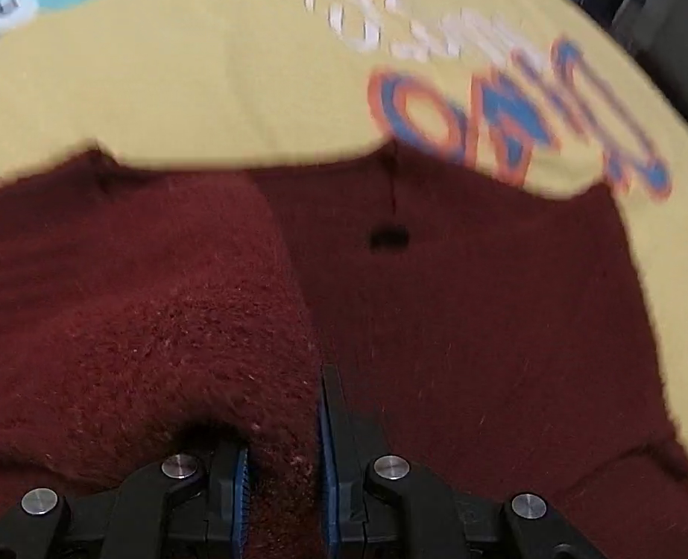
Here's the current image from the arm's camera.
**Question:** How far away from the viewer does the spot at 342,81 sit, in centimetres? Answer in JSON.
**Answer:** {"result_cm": 30}

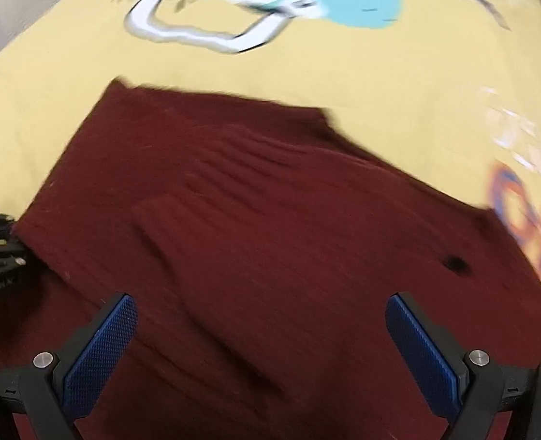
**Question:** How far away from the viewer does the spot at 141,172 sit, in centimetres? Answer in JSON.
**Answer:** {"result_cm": 21}

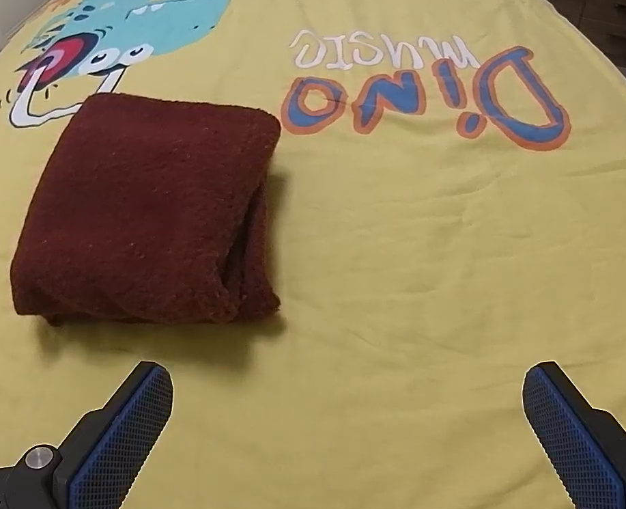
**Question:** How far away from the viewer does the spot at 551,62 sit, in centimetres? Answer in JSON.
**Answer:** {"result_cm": 53}

